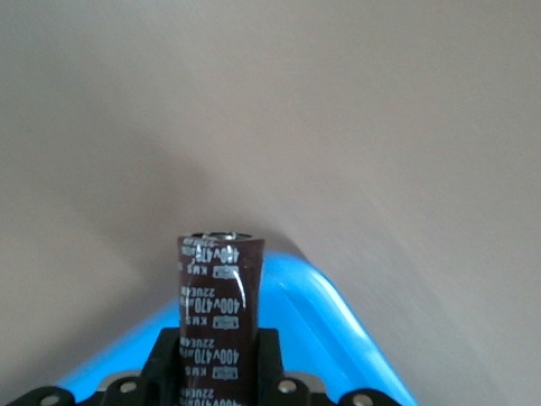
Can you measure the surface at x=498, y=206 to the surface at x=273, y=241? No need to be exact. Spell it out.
Twelve centimetres
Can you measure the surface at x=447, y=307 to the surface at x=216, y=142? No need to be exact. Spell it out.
Fifteen centimetres
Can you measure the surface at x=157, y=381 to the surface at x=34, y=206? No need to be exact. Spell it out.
Fourteen centimetres
